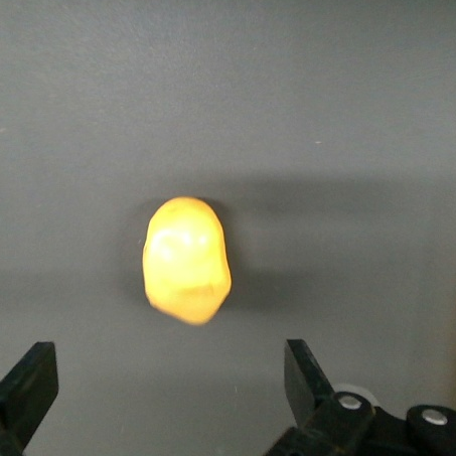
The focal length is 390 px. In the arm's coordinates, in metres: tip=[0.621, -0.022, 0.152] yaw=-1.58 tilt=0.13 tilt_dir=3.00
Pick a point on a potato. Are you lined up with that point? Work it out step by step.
Potato: at (185, 260)
Spot straight below the gripper: (183, 277)
Error right in the image ≈ 0.001 m
Error up in the image ≈ 0.012 m
Image right, in the arm's axes = (cos(yaw), sin(yaw)) = (cos(-1.58), sin(-1.58)) = (-0.009, -1.000)
Image up, in the arm's axes = (-sin(yaw), cos(yaw)) = (1.000, -0.009)
Move = error right × image right + error up × image up = 0.001 × (-0.009, -1.000) + 0.012 × (1.000, -0.009) = (0.012, -0.001) m
New position = tip + move = (0.621, -0.022) + (0.012, -0.001) = (0.633, -0.023) m
Distance to move = √(0.012² + (-0.001)²) = 0.012 m
Lined up (within 0.02 m)? 0.012 < 0.02, so yes
